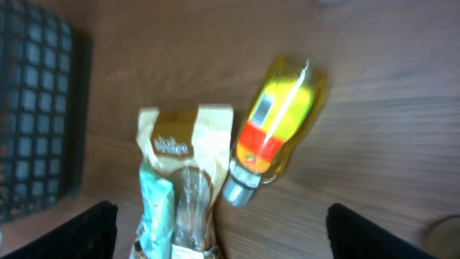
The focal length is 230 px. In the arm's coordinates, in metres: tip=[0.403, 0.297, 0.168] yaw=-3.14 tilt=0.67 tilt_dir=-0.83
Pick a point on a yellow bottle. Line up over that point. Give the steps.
Yellow bottle: at (290, 98)
Where the gripper would land: (305, 169)
Offset right in the image ≈ -0.006 m
Offset up in the image ≈ 0.068 m
Image right, in the arm's axes = (cos(yaw), sin(yaw)) = (cos(-3.14), sin(-3.14)) = (-1.000, -0.002)
Image up, in the arm's axes = (-sin(yaw), cos(yaw)) = (0.002, -1.000)
Move = offset right × image right + offset up × image up = -0.006 × (-1.000, -0.002) + 0.068 × (0.002, -1.000) = (0.006, -0.068) m
Goal = tip + move = (0.403, 0.297) + (0.006, -0.068) = (0.409, 0.229) m
Length of the move = √(0.006² + (-0.068)²) = 0.068 m
Lined up already (within 0.02 m)? 0.068 ≥ 0.02, so no
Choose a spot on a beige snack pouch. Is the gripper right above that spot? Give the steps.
Beige snack pouch: at (184, 136)
Where the gripper would land: (305, 169)
Offset right in the image ≈ -0.129 m
Offset up in the image ≈ 0.033 m
Image right, in the arm's axes = (cos(yaw), sin(yaw)) = (cos(-3.14), sin(-3.14)) = (-1.000, -0.002)
Image up, in the arm's axes = (-sin(yaw), cos(yaw)) = (0.002, -1.000)
Move = offset right × image right + offset up × image up = -0.129 × (-1.000, -0.002) + 0.033 × (0.002, -1.000) = (0.129, -0.033) m
Goal = tip + move = (0.403, 0.297) + (0.129, -0.033) = (0.532, 0.264) m
Length of the move = √(0.129² + (-0.033)²) = 0.133 m
Lined up (within 0.02 m)? 0.133 ≥ 0.02, so no
